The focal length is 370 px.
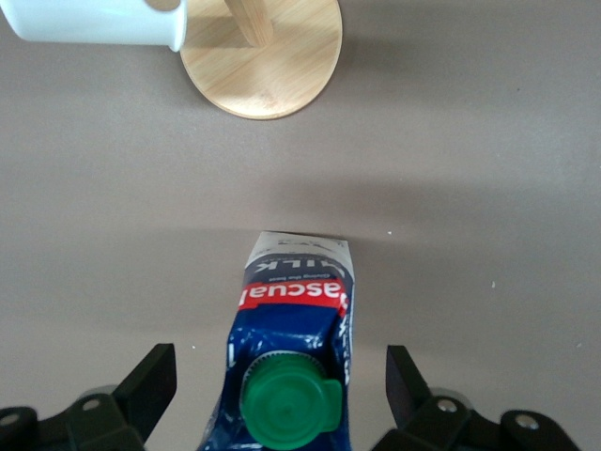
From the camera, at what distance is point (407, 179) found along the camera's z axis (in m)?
0.303

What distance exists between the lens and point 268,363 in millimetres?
127

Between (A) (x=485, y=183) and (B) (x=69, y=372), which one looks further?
(B) (x=69, y=372)

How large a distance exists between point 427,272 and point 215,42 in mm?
256

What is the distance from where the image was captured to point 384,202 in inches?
12.10

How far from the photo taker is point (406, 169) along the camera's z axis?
30.1cm

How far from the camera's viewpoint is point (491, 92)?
288 mm

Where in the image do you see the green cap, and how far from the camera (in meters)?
[286, 407], 0.122 meters

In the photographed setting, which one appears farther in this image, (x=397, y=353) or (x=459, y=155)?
(x=459, y=155)

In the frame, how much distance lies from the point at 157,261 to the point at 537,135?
33.8 cm

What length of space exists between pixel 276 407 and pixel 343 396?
0.026m

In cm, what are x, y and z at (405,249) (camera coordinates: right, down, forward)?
(8.8, 1.7, 31.5)

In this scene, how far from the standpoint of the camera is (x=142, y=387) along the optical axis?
12.0 cm

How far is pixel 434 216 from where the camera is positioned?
0.308m

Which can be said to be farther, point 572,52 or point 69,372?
point 69,372

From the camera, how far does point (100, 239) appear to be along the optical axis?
0.320 meters

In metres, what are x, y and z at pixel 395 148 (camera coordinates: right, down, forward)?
(0.076, -0.066, 0.298)

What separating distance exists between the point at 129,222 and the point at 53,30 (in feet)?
0.619
